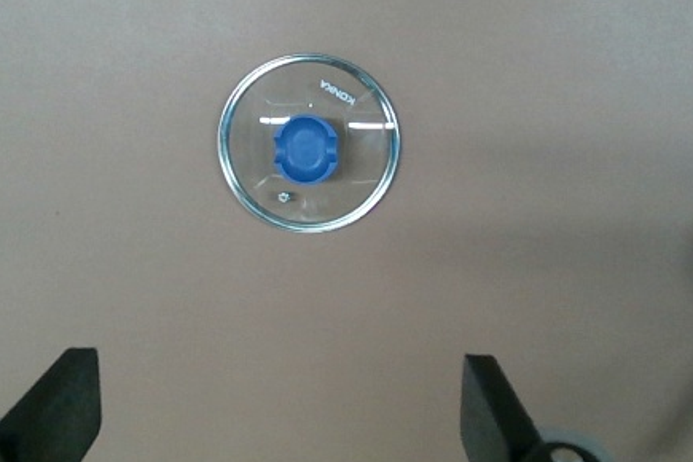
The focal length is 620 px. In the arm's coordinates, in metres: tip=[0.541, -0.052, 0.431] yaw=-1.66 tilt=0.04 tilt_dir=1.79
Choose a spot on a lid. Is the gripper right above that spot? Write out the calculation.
Lid: at (308, 144)
Going straight down, the gripper lands at: (328, 176)
Offset right in the image: about -0.015 m
Offset up in the image: about 0.035 m
Image right, in the arm's axes = (cos(yaw), sin(yaw)) = (cos(-1.66), sin(-1.66)) = (-0.089, -0.996)
Image up, in the arm's axes = (-sin(yaw), cos(yaw)) = (0.996, -0.089)
Move = offset right * image right + offset up * image up = -0.015 * (-0.089, -0.996) + 0.035 * (0.996, -0.089) = (0.036, 0.012) m
Target = tip + move = (0.541, -0.052) + (0.036, 0.012) = (0.577, -0.040) m
Distance to move = sqrt(0.036^2 + 0.012^2) = 0.038 m
Lined up (within 0.02 m)? 0.038 >= 0.02, so no
